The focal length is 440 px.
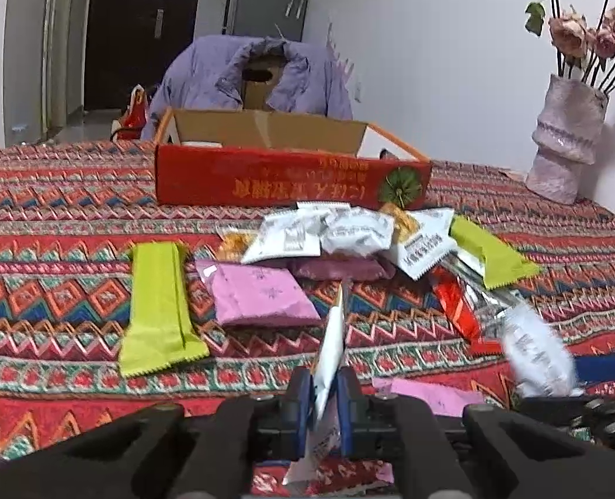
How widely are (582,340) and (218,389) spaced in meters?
0.315

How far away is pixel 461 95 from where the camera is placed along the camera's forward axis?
1247mm

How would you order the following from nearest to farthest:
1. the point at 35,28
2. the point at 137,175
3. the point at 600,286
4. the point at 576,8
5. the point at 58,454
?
the point at 58,454 → the point at 600,286 → the point at 137,175 → the point at 576,8 → the point at 35,28

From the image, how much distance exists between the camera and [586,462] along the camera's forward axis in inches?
2.32

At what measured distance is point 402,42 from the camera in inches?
62.25

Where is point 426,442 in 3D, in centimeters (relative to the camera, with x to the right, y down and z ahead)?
(2.3, 3.7, 7.7)

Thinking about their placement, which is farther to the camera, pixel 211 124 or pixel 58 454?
pixel 211 124

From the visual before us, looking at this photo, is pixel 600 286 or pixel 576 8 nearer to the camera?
pixel 600 286

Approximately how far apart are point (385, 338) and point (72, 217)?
0.339 m

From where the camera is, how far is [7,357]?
0.231 meters

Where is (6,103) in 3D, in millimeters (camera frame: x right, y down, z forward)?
(-1909, -946, 2173)

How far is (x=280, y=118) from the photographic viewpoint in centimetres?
67.2

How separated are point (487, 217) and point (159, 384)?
1.645 ft

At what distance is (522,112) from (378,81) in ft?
2.985

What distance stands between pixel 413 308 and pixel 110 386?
23.9 cm

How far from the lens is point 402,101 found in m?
1.603

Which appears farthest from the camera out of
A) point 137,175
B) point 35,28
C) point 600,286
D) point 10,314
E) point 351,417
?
point 35,28

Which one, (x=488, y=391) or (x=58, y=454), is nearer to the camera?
(x=58, y=454)

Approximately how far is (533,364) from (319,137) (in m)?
0.551

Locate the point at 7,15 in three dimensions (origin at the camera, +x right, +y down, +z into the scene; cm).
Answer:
(-182.6, -143.5, 189.0)

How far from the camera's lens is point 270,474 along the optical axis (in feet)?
0.650

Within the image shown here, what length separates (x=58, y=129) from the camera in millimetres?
3429

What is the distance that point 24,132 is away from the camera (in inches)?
100.63
